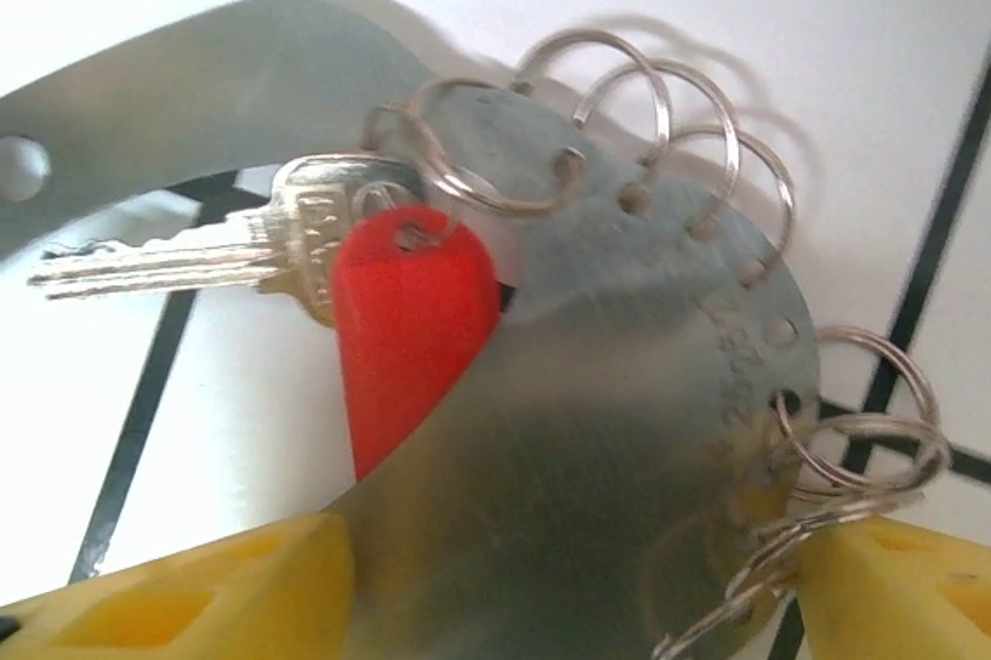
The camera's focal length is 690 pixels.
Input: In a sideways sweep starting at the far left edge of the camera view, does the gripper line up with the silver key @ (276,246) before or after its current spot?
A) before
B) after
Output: A
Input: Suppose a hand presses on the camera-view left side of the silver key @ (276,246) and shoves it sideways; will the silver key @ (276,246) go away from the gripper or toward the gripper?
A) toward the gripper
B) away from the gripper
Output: A
